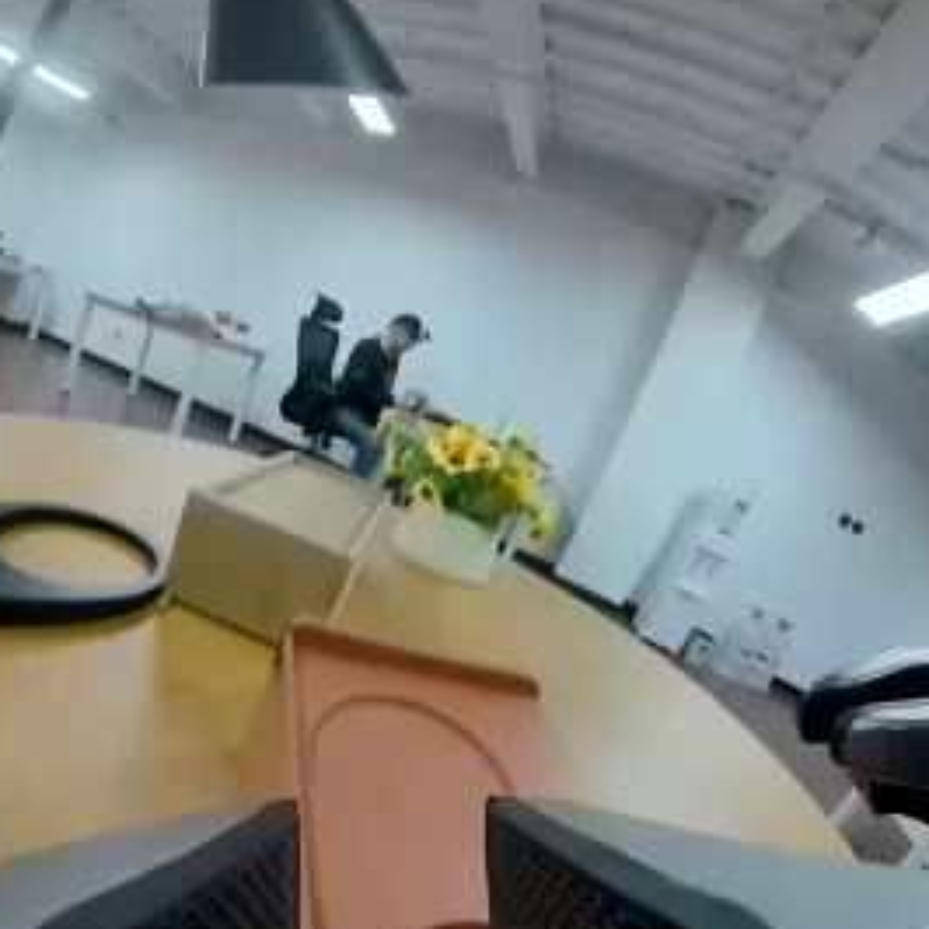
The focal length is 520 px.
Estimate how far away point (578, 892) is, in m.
0.08
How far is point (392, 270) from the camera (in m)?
3.91
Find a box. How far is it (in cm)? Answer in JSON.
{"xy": [270, 550], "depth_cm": 30.3}
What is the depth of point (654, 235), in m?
3.46
